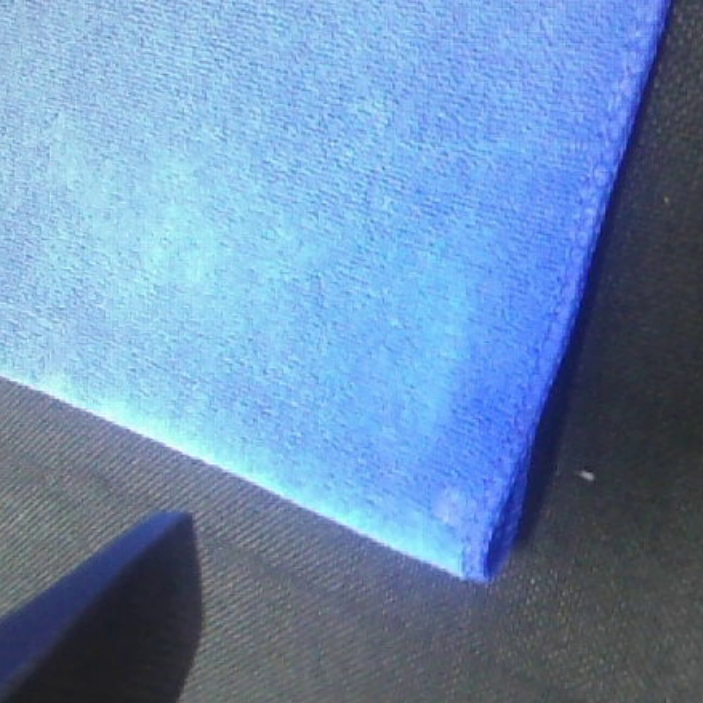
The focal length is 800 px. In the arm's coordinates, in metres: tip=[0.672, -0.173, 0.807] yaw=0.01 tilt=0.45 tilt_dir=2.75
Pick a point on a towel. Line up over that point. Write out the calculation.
Towel: at (282, 236)
Where the gripper would land: (553, 464)
Gap right in the image ≈ -0.062 m
Gap up in the image ≈ 0.046 m
Image right, in the arm's axes = (cos(yaw), sin(yaw)) = (cos(0.01), sin(0.01)) = (1.000, 0.010)
Image up, in the arm's axes = (-sin(yaw), cos(yaw)) = (-0.010, 1.000)
Move = gap right * image right + gap up * image up = -0.062 * (1.000, 0.010) + 0.046 * (-0.010, 1.000) = (-0.062, 0.045) m
New position = tip + move = (0.672, -0.173) + (-0.062, 0.045) = (0.610, -0.128) m
Length of the move = sqrt((-0.062)^2 + 0.045^2) = 0.077 m
Lined up already (within 0.02 m)? 0.077 >= 0.02, so no
